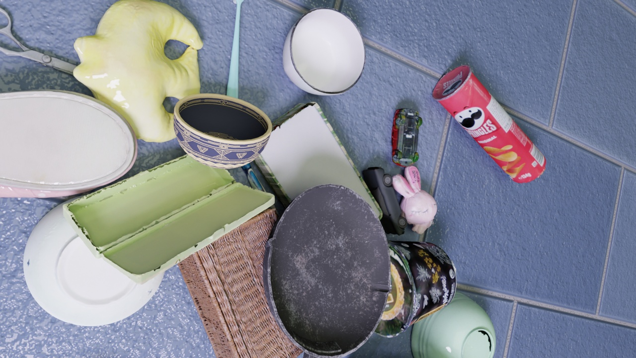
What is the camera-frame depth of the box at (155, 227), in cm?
50.5
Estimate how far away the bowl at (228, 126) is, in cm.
54.5
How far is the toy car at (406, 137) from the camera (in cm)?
71.4
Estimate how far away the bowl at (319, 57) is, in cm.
63.1
